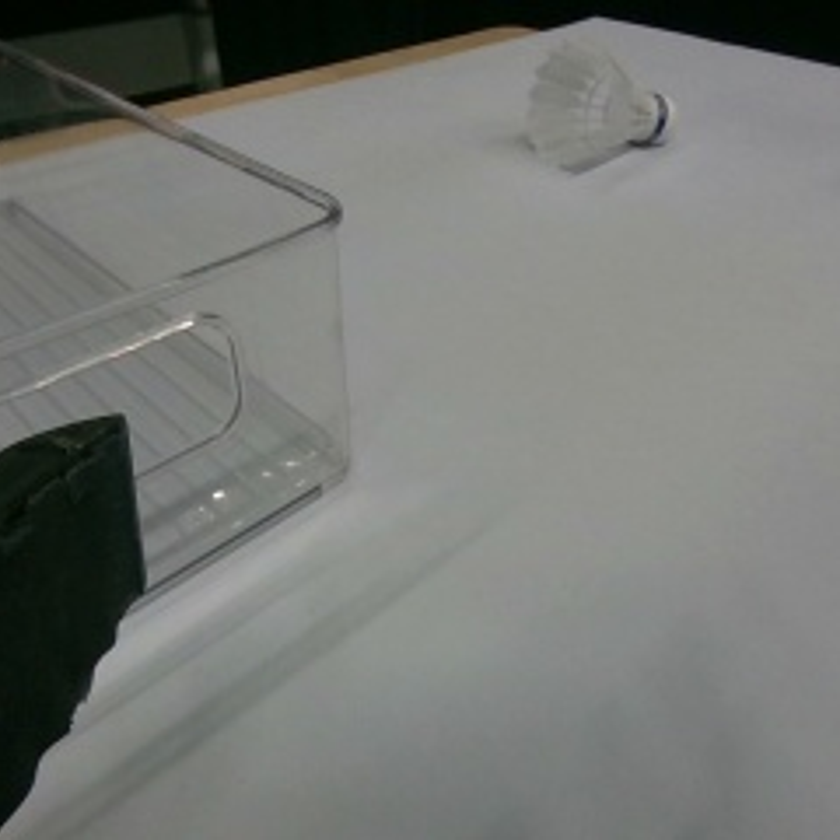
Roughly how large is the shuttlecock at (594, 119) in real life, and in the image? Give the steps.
Real size ≈ 6.2 cm
Edges: (537, 76), (629, 146)
Size in the image = √((629 − 537)² + (146 − 76)²) = 116 px
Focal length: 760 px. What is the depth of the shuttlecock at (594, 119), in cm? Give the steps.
Depth = focal length × real size / size in the image = 760 × 6.2 / 116 = 40.6 cm
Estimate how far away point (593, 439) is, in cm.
23.0
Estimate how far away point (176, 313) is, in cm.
14.9
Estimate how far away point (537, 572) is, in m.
0.19
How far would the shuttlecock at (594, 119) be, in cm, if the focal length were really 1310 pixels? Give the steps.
Depth = focal length × real size / size in the image = 1310 × 6.2 / 116 = 70.0 cm
